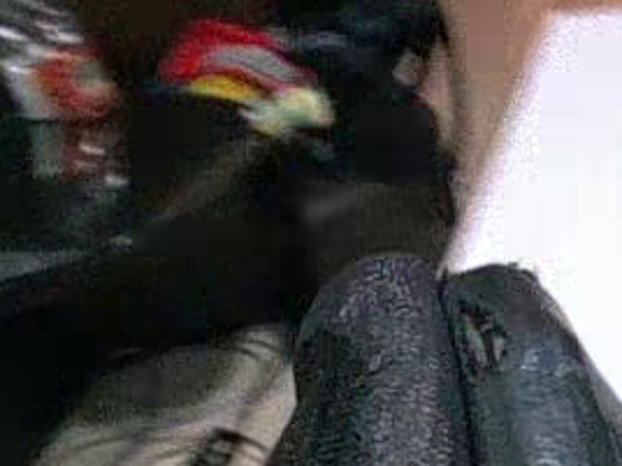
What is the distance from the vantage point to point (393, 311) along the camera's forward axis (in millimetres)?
78

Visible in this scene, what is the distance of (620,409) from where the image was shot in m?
0.071

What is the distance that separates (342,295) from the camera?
85 mm

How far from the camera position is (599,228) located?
18.68 inches
